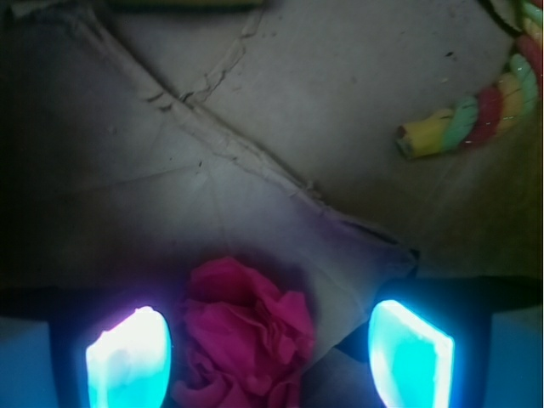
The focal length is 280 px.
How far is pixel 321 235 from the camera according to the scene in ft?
0.316

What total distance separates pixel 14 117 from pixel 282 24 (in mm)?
93

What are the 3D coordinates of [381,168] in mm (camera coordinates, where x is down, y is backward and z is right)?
(-15, -105, 46)

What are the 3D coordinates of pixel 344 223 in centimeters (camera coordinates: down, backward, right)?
(0.5, -8.6, 2.7)

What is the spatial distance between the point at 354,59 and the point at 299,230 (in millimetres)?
64

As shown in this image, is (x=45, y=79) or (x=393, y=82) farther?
(x=393, y=82)

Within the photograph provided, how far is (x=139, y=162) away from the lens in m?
0.095

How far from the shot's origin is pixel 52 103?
83 mm

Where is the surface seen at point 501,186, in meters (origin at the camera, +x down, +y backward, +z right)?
(-0.008, -0.101, 0.094)

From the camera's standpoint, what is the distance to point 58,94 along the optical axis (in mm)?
82

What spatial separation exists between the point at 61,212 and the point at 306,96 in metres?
0.095

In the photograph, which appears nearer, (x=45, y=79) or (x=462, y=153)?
(x=45, y=79)

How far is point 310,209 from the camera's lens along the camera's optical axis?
0.306 feet

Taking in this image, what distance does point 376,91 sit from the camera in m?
0.100

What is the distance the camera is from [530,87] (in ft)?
0.297

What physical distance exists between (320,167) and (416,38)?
0.194ft

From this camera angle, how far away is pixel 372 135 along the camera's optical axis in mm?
103

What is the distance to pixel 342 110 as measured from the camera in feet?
0.329
